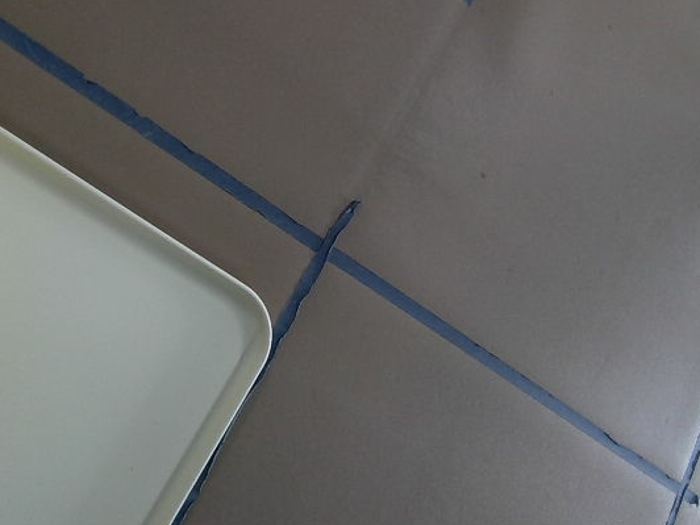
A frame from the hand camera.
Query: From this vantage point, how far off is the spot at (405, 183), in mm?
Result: The camera is 413 millimeters from the spot at (405, 183).
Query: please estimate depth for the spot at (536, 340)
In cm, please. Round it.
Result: Roughly 47 centimeters.
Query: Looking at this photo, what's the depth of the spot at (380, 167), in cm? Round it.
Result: Close to 40 centimeters.
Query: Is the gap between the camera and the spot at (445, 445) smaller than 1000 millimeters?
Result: Yes.
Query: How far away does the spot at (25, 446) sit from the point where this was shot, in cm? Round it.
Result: The spot at (25, 446) sits about 31 centimeters away.
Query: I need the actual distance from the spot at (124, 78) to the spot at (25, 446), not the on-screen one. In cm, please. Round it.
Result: They're about 20 centimeters apart.
